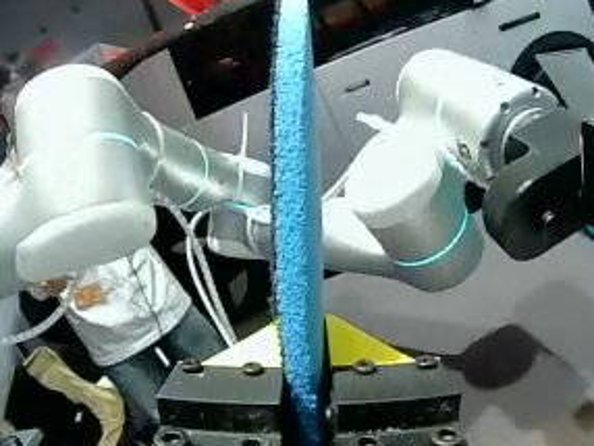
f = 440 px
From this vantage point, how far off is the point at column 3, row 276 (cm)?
37.2 cm
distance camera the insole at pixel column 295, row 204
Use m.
0.086 m
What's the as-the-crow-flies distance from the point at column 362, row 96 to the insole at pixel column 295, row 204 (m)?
2.628 m
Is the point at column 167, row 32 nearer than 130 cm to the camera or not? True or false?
False
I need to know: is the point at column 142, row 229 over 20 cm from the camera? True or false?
True
